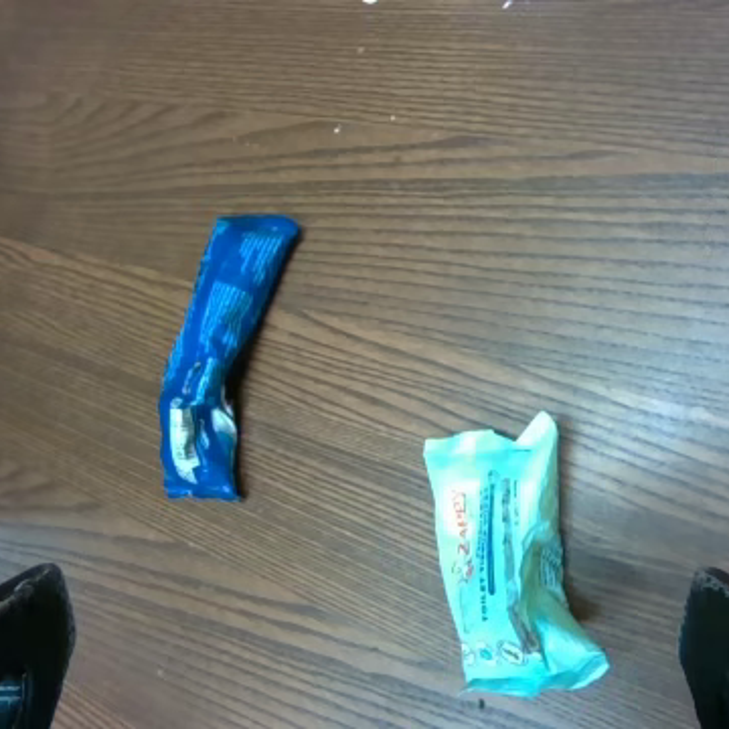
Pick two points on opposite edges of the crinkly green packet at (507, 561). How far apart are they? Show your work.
Actual size ≈ 6.0 cm
Edges: (442, 576), (561, 550)
Size in the image = sqrt((561 - 442)^2 + (576 - 550)^2) = 122 px
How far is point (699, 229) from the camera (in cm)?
31.9
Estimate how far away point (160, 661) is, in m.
0.416
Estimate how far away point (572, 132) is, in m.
0.351
